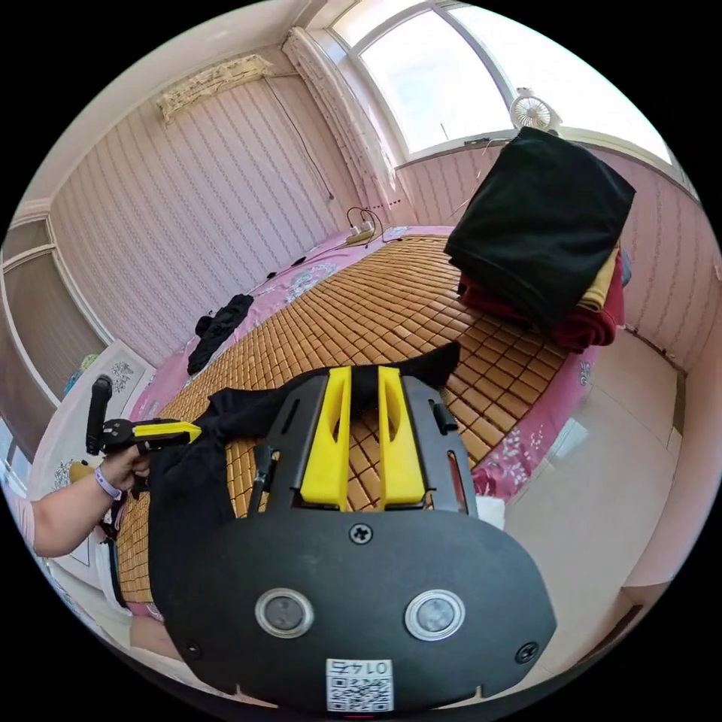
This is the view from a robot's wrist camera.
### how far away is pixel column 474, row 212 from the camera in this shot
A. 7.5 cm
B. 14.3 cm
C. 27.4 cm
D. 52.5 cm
C.

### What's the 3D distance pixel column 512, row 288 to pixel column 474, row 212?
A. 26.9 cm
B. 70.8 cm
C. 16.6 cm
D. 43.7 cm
C.

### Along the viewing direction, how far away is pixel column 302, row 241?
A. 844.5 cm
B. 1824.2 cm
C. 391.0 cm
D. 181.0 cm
D.

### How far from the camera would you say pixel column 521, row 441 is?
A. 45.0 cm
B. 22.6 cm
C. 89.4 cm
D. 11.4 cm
B.

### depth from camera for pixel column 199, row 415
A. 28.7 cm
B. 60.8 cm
B.

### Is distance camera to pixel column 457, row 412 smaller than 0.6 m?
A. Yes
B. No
A.

